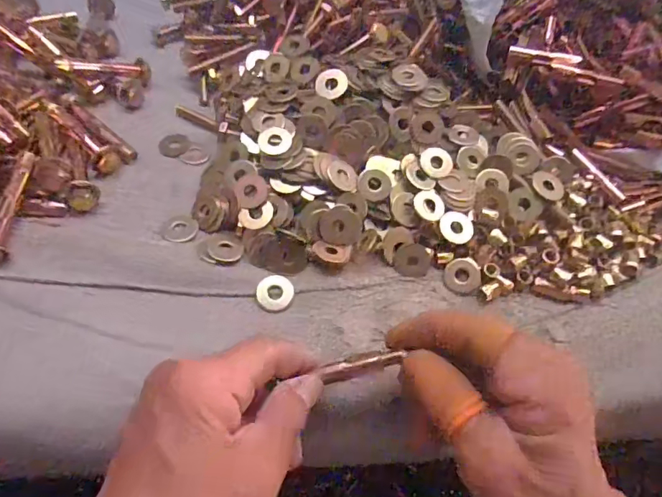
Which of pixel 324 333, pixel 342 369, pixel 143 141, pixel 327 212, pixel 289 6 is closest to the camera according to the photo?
pixel 342 369

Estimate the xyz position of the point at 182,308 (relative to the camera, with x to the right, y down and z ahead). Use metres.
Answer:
(-0.081, 0.033, 0.259)

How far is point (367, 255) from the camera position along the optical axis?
284 millimetres

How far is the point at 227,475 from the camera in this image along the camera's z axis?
0.18m

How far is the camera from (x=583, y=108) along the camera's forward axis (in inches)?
12.55

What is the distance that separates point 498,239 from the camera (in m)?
0.29

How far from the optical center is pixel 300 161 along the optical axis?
0.29 metres

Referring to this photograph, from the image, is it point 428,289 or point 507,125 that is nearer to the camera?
point 428,289

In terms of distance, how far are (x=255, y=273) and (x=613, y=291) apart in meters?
0.22

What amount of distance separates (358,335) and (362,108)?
0.14 meters

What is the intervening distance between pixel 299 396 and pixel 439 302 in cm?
11.1

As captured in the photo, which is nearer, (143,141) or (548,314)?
(548,314)

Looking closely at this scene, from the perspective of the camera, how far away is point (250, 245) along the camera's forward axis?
281 millimetres

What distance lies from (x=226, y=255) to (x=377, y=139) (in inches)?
4.64

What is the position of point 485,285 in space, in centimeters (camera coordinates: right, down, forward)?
(9.1, 2.2, 27.9)

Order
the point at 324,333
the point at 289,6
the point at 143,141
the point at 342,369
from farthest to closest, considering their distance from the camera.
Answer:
the point at 289,6, the point at 143,141, the point at 324,333, the point at 342,369

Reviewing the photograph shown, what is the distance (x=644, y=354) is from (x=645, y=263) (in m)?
0.06

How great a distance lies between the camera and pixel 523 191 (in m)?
0.30

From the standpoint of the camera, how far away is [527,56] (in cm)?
31.4

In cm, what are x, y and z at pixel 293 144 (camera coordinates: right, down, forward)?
(-2.3, -6.4, 28.9)

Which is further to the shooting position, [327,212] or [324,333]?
[327,212]

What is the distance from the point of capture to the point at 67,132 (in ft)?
0.97

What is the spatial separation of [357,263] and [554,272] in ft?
0.39
